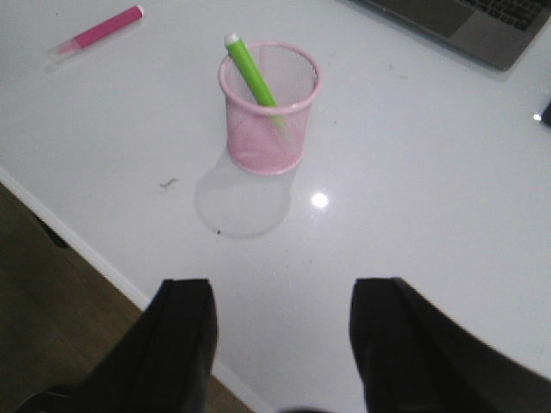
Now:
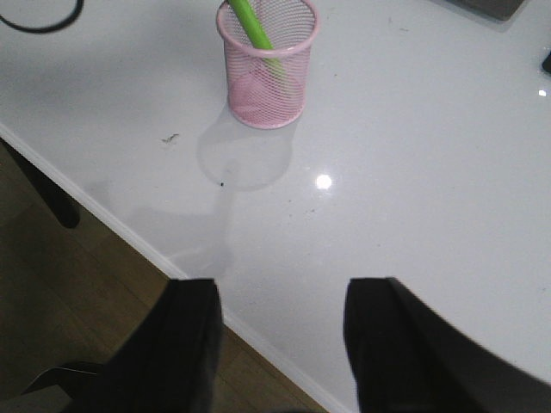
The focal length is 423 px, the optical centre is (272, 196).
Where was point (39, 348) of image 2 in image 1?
[26, 370]
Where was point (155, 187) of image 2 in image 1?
[151, 233]
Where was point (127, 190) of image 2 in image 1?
[123, 236]
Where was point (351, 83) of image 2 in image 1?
[351, 129]
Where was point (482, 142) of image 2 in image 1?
[480, 195]
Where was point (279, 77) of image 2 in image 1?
[279, 130]
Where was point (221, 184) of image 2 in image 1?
[218, 232]
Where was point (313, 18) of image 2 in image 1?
[315, 74]
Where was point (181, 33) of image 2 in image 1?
[183, 73]
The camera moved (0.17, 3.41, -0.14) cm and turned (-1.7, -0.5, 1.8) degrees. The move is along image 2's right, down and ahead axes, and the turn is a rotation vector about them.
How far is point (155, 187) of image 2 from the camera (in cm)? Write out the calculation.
In image 1: (151, 233)
Lens distortion: small
Corrected for the turn = (151, 233) rotated by (1.7, 0.5, -1.8) degrees = (156, 224)
Parallax in y = 224 - 187 = 37 px
Pixels from centre = 224 - 196 = 28 px
Depth = (focal length · move down - pixels from centre · move ahead) / parallax = (423 · 3.41 - 28 · (-0.14)) / 37 = (1442.43 - (-3.92)) / 37 = 1446.35 / 37 = 39.1 cm
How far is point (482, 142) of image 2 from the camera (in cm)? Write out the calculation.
In image 1: (480, 195)
Lens distortion: small
Corrected for the turn = (480, 195) rotated by (1.7, 0.5, -1.8) degrees = (484, 176)
Parallax in y = 176 - 142 = 34 px
Pixels from centre = 176 - 196 = -20 px
Depth = (focal length · move down - pixels from centre · move ahead) / parallax = (423 · 3.41 - (-20) · (-0.14)) / 34 = (1442.43 - 2.8) / 34 = 1439.63 / 34 = 42.3 cm
